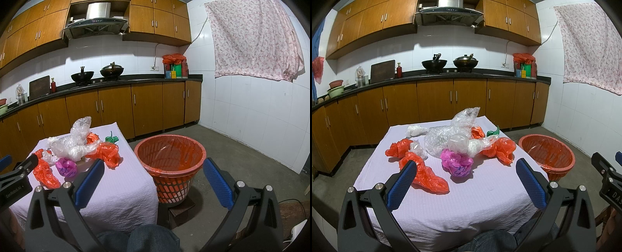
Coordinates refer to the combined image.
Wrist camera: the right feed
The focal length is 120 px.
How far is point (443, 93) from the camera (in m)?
1.182
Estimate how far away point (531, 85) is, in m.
1.415
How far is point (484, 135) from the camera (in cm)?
43.0
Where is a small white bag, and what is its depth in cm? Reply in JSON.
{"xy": [413, 130], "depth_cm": 49.6}
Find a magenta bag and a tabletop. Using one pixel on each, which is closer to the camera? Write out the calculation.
Magenta bag: at (457, 163), depth ≈ 27.3 cm
Tabletop: at (432, 209), depth ≈ 20.7 cm
Depths: 20.7 < 27.3
Answer: tabletop
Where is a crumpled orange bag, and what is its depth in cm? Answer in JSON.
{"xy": [500, 149], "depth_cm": 35.3}
